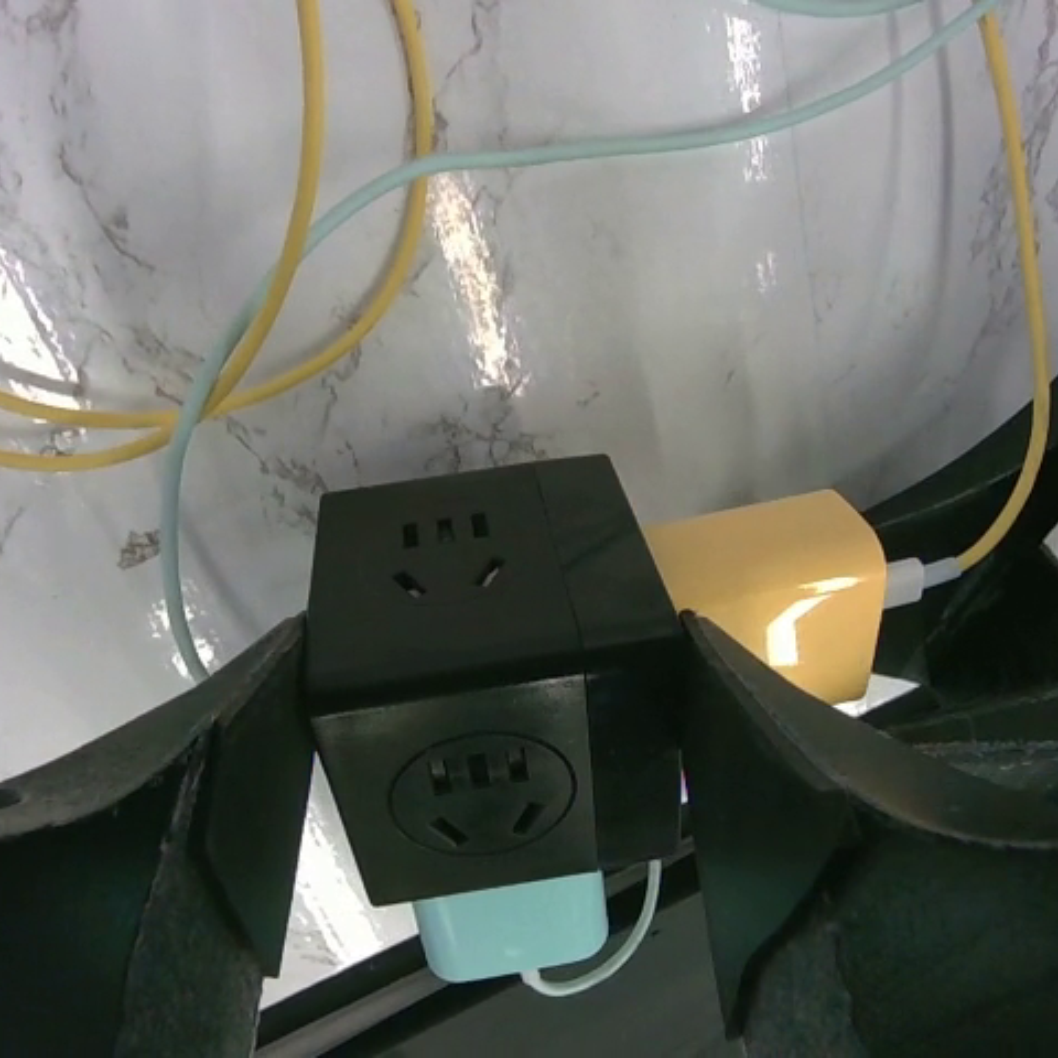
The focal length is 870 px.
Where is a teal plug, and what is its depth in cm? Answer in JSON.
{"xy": [497, 926], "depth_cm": 16.9}
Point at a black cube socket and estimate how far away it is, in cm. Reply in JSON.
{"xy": [486, 662], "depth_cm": 12.8}
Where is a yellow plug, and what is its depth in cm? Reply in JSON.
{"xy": [772, 585], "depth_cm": 15.1}
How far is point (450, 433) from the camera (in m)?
0.194
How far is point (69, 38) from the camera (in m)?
0.146
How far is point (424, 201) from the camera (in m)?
0.175
